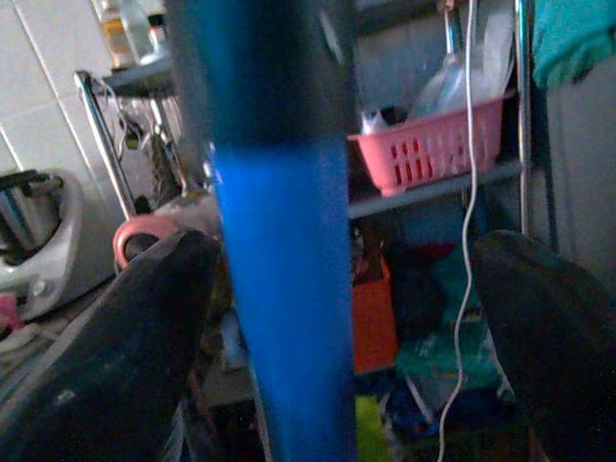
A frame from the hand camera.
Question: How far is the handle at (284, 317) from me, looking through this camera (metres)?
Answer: 0.073 metres.

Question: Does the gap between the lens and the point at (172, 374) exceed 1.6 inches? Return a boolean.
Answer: True

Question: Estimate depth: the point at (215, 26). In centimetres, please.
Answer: 6.1 centimetres.

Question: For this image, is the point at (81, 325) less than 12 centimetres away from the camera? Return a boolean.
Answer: True

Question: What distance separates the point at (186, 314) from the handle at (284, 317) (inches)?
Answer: 0.8 inches.

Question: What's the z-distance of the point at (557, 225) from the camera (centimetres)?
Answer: 75.6 centimetres.

